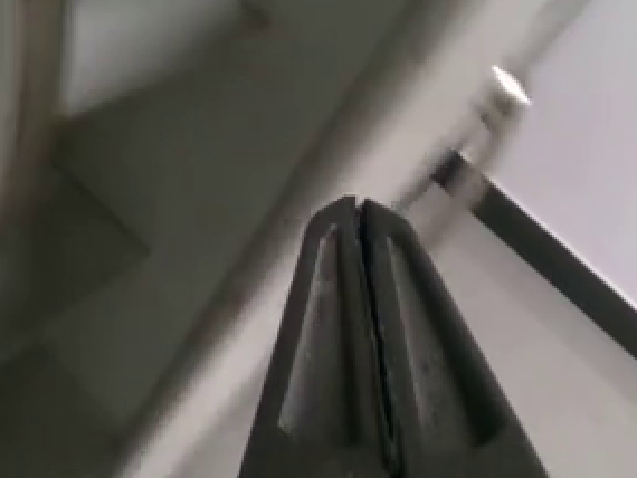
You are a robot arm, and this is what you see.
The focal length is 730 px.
Q1. what is distance of the point at (624, 27) to the camera
(in meters)
A1. 1.28

Q2. Range to the point at (633, 63), in meters?
A2. 1.30

Q3. So how far away from us is the point at (606, 177) in this picture, in meters?
A3. 1.32

Q4. how far the point at (624, 27) from the point at (564, 65)
(in meters)
A4. 0.11

Q5. How much distance separates the camera from the point at (564, 65), in meters?
A5. 1.32

Q6. How far is the point at (633, 63) from the point at (606, 177), in meters?
A6. 0.20

